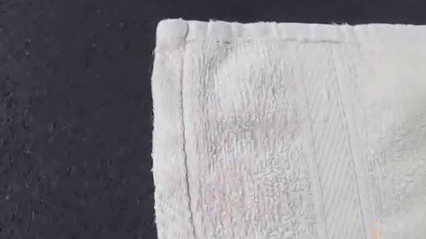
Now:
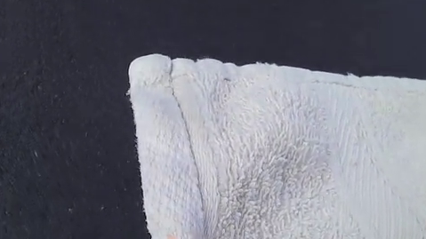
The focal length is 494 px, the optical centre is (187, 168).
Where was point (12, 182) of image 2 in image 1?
out of view
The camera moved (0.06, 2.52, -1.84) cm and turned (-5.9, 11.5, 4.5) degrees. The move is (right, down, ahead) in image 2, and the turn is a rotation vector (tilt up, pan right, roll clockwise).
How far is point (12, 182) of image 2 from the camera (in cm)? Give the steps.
Same point in image 1: out of view, so can't triangulate
Depth ≈ 19.8 cm
